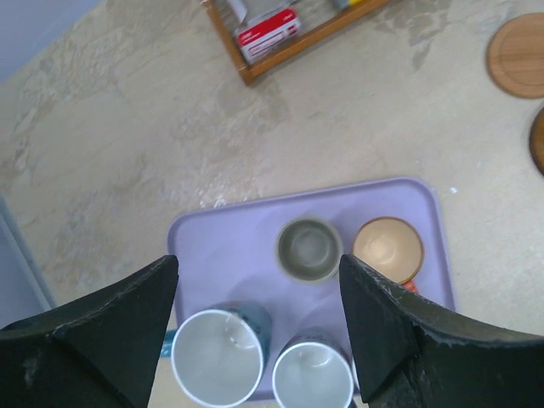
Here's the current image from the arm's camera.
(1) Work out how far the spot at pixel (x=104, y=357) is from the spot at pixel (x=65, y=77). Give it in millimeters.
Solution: Roughly 493 millimeters in a straight line.
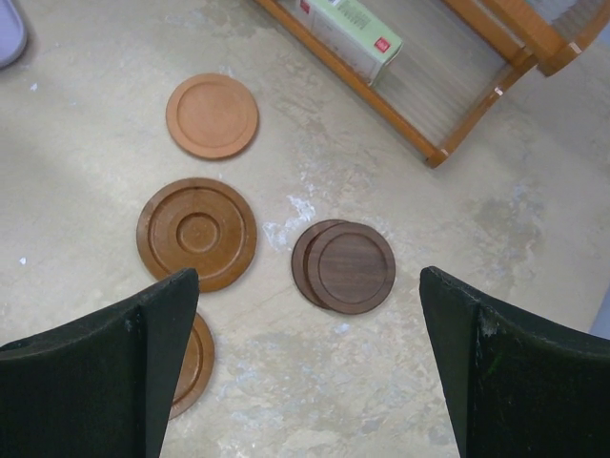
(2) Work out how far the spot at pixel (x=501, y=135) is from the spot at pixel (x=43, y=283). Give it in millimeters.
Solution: Roughly 501 millimeters in a straight line.
